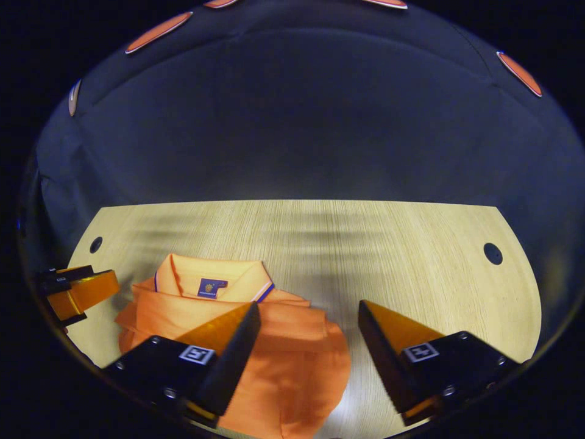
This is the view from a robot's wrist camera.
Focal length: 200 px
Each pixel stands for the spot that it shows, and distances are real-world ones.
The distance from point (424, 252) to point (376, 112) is 222 mm.
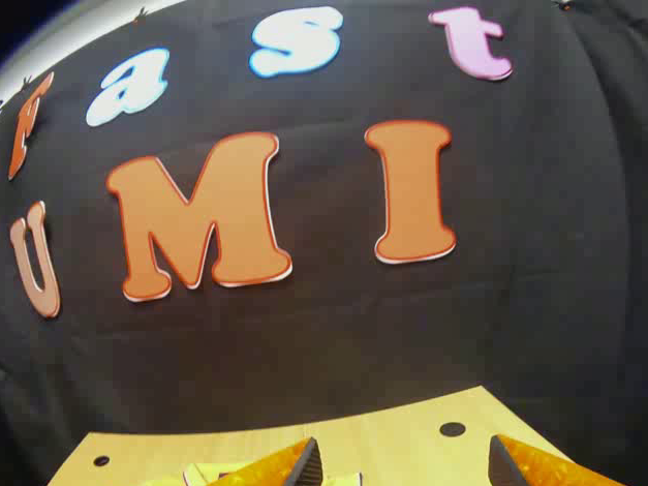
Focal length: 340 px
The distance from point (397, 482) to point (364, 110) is 710 mm.
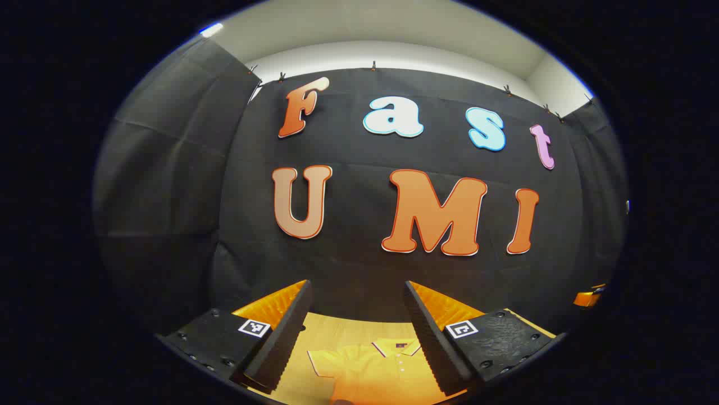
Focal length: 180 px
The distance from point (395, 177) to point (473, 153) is 332 mm.
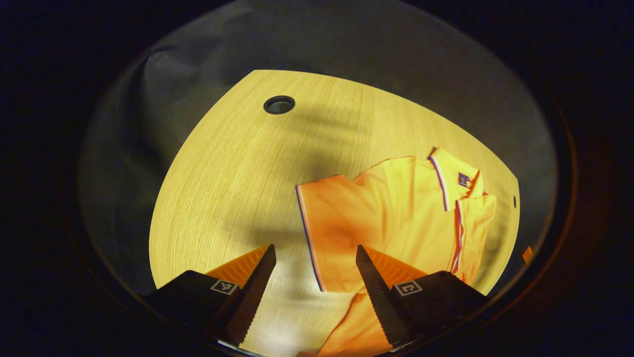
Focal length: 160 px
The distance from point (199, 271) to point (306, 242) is 171 mm.
